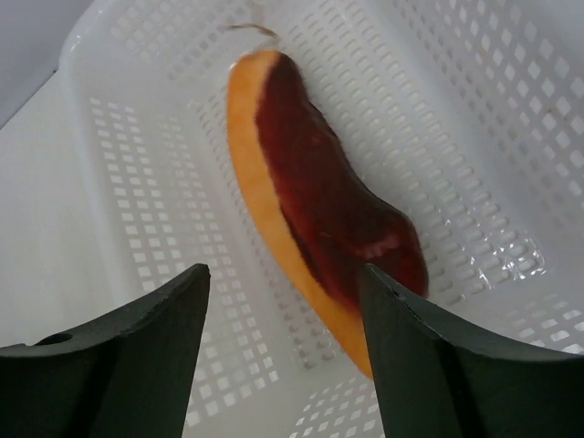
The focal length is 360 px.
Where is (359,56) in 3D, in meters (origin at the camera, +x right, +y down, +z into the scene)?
(0.053, -0.129, 0.276)

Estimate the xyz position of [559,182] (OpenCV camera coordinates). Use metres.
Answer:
(0.136, -0.020, 0.179)

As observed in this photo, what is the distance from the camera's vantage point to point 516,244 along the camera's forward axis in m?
0.214

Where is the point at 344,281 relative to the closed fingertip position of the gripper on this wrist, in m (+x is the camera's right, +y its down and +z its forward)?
(0.036, 0.016, 0.069)

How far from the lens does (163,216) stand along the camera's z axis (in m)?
0.268

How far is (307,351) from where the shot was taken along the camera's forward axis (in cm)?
26.8

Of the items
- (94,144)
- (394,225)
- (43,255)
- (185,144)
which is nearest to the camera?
(394,225)

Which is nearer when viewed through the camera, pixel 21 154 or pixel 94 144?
pixel 94 144

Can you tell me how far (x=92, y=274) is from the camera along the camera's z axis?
393mm

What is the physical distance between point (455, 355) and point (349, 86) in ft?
0.821

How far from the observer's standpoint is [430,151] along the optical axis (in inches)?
9.63

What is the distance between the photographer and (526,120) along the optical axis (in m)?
0.182

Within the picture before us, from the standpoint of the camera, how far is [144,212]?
25.6cm

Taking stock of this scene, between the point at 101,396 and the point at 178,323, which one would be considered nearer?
the point at 101,396

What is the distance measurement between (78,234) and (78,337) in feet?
1.294

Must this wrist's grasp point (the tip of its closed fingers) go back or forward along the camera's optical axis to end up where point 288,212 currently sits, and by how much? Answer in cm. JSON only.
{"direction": "forward", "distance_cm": 9.6}

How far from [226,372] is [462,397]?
0.197 metres

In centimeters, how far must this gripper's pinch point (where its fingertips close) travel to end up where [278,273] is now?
13.8

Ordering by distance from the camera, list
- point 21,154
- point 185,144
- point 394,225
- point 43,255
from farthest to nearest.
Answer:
point 21,154 > point 43,255 > point 185,144 > point 394,225

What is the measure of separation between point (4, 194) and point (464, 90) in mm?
589

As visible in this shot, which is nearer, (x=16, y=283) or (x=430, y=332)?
(x=430, y=332)

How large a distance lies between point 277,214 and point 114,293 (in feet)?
0.380

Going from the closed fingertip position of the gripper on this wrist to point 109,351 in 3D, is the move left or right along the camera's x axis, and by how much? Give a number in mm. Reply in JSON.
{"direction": "left", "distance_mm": 30}

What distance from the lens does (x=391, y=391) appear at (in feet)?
0.336

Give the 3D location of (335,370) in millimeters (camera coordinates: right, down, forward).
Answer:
(31, 105, 251)

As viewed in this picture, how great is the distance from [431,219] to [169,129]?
23.5 centimetres

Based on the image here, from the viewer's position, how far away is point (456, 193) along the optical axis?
9.19 inches
